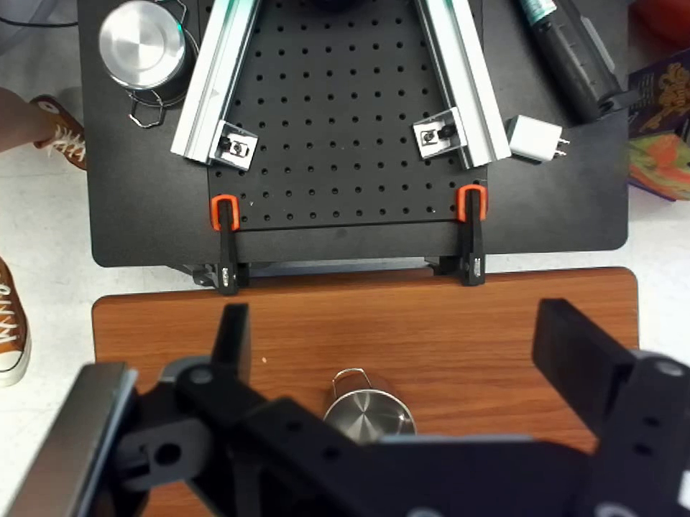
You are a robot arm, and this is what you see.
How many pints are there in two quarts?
Four pints
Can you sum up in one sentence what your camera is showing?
I'm looking down past my black gripper at a wood-grain tabletop and a black table beside it, with metal containers, a perforated black board, metal rails and clamps, and part of a person's legs and shoes at the left.
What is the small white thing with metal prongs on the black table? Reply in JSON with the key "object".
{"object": "power adapter"}
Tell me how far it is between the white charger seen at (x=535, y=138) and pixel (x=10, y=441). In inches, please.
Roughly 60.7 in in a straight line.
